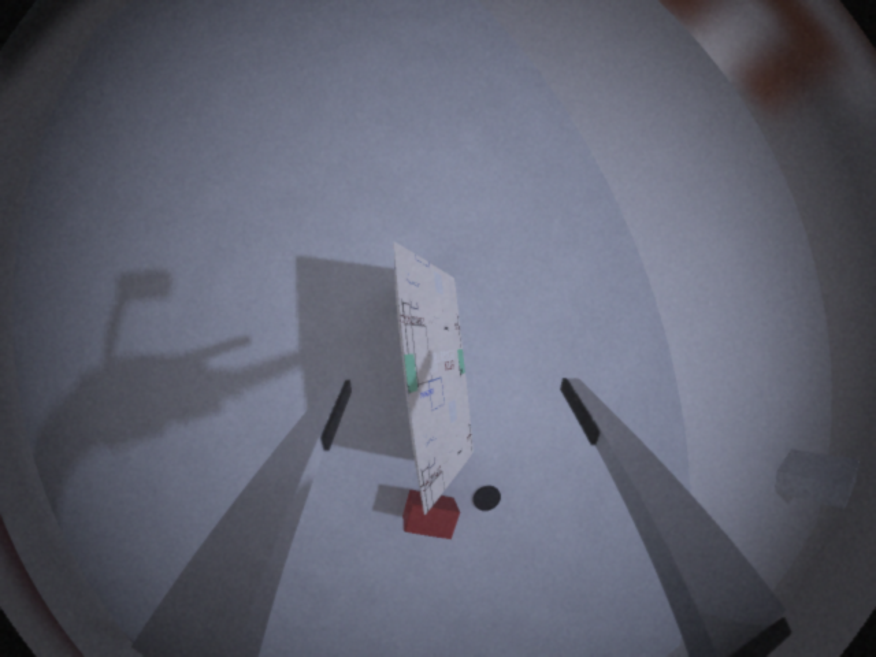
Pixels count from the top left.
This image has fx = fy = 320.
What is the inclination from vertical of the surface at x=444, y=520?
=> Approx. 90 deg.
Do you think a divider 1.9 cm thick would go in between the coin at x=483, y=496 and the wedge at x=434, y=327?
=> Yes.
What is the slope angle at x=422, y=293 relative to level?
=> Approx. 63 deg.
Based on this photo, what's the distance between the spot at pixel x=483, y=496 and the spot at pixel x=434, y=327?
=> Approx. 15.8 cm.
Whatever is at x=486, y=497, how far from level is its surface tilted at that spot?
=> Approx. 0 deg.
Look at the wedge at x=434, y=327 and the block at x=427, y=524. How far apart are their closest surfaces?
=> Approx. 2.6 cm.
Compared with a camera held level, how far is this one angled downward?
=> Approx. 81 deg.
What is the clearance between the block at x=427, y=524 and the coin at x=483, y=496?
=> Approx. 1.7 cm.
